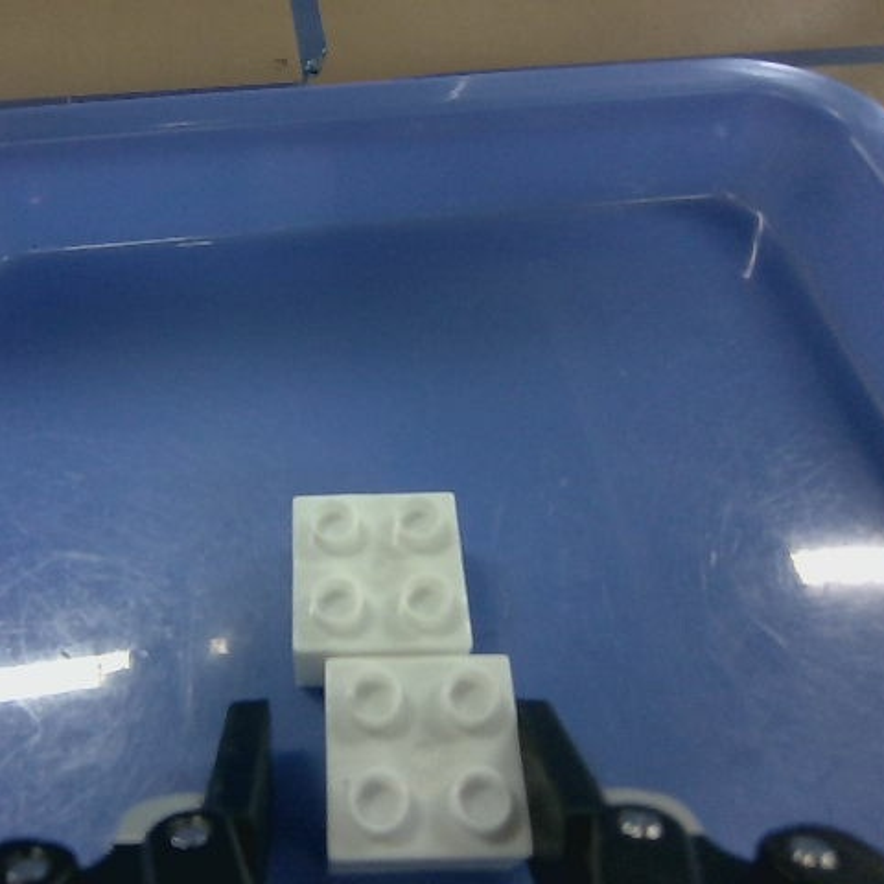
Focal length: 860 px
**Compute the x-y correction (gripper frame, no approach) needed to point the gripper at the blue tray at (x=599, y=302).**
right 5.9 cm / up 8.6 cm

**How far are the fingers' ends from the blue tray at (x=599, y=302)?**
12.8 cm

